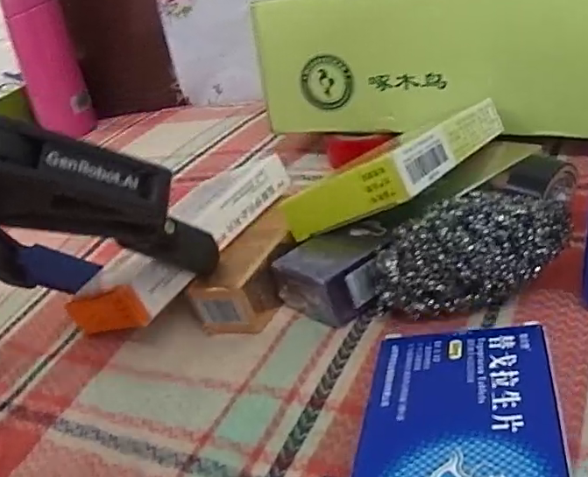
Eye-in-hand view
does the pink bottle at <48, 47> exceed 460 mm in distance from the camera
Answer in JSON.
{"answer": true}
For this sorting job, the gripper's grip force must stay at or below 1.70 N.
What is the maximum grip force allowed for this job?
The maximum grip force allowed is 1.70 N.
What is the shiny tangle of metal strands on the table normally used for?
It is normally used for scrubbing dirty pots and pans.
In terms of depth, which comes first from the camera: the large light-green carton at <499, 56> or the steel scourer at <473, 257>? Answer in JSON.
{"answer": "steel scourer"}
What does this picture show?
A black gripper reaches over a plaid-covered table holding several small boxes, a metal scourer, a large light-green carton and a pink bottle.
Say whether the spot at pixel <296, 57> sits closer to the lens than the point at <464, 467> does. Answer in JSON.
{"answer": false}
distance from camera to the spot at pixel <216, 302>? I need it in mm. Answer in JSON.
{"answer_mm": 275}
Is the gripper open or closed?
The gripper is open.
